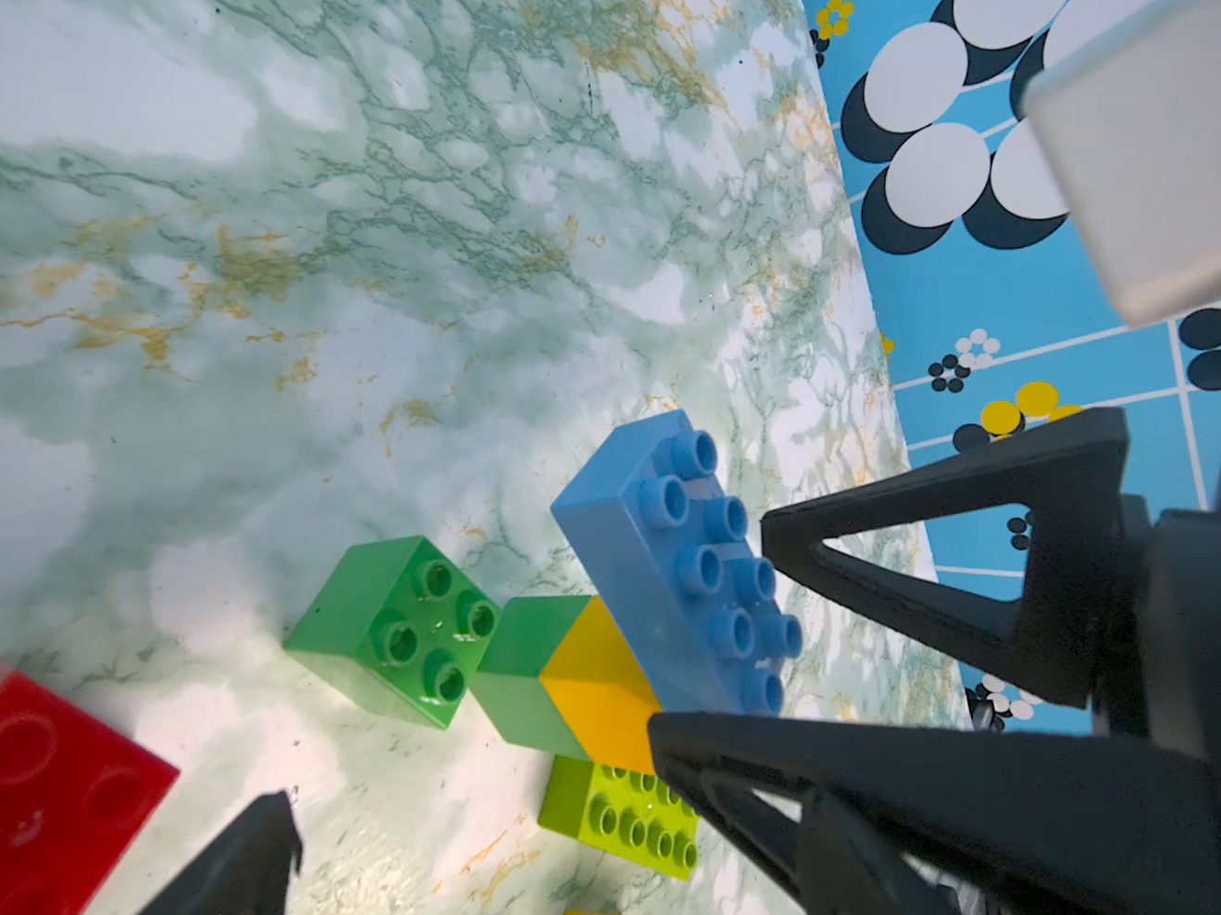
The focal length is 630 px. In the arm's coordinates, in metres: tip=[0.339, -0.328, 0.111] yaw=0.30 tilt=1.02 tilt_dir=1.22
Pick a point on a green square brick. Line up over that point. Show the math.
Green square brick: pixel (396, 630)
Where the gripper would land: (279, 763)
Offset right in the picture: about 0.007 m
Offset up in the picture: about 0.029 m
Picture right, in the arm's axes = (cos(yaw), sin(yaw)) = (cos(0.30), sin(0.30)) = (0.955, 0.296)
Picture up, in the arm's axes = (-sin(yaw), cos(yaw)) = (-0.296, 0.955)
Move = offset right * picture right + offset up * picture up = 0.007 * (0.955, 0.296) + 0.029 * (-0.296, 0.955) = (-0.002, 0.030) m
Goal = tip + move = (0.339, -0.328) + (-0.002, 0.030) = (0.337, -0.298) m
Length of the move = sqrt((-0.002)^2 + 0.030^2) = 0.030 m
Lined up to begin with (within 0.02 m)? 0.030 >= 0.02, so no
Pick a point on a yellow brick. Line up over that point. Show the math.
Yellow brick: pixel (600, 693)
Where the gripper would land: (279, 763)
Offset right in the picture: about 0.054 m
Offset up in the picture: about 0.016 m
Picture right, in the arm's axes = (cos(yaw), sin(yaw)) = (cos(0.30), sin(0.30)) = (0.955, 0.296)
Picture up, in the arm's axes = (-sin(yaw), cos(yaw)) = (-0.296, 0.955)
Move = offset right * picture right + offset up * picture up = 0.054 * (0.955, 0.296) + 0.016 * (-0.296, 0.955) = (0.047, 0.031) m
Goal = tip + move = (0.339, -0.328) + (0.047, 0.031) = (0.386, -0.297) m
Length of the move = sqrt(0.047^2 + 0.031^2) = 0.056 m
Lined up to begin with (within 0.02 m)? 0.056 >= 0.02, so no
